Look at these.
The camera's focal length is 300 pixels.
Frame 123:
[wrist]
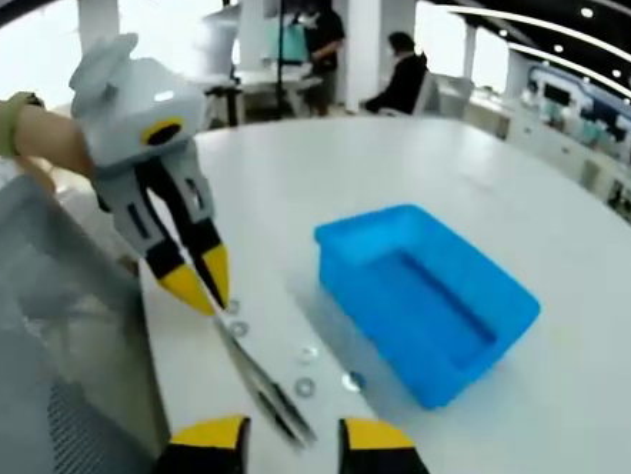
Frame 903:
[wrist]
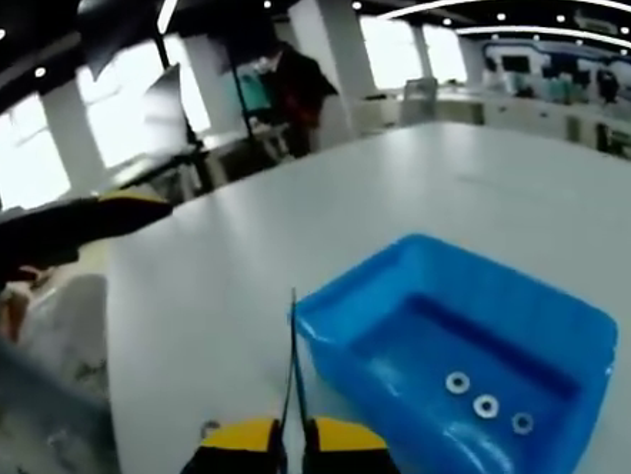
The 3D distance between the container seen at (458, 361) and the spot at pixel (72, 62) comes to 167.2 inches.
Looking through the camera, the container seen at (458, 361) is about 6.7 inches away.
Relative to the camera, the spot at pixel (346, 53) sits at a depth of 126.2 inches.
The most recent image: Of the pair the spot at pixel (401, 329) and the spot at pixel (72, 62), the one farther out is the spot at pixel (72, 62).
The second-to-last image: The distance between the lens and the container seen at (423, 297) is 10.3 inches.
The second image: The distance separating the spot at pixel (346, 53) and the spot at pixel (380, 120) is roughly 39.1 inches.
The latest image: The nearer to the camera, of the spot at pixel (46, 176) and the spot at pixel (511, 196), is the spot at pixel (511, 196).
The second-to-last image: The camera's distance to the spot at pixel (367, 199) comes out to 16.6 inches.
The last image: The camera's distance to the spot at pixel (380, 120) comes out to 146.6 inches.
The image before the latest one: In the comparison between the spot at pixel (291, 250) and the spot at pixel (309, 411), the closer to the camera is the spot at pixel (309, 411).
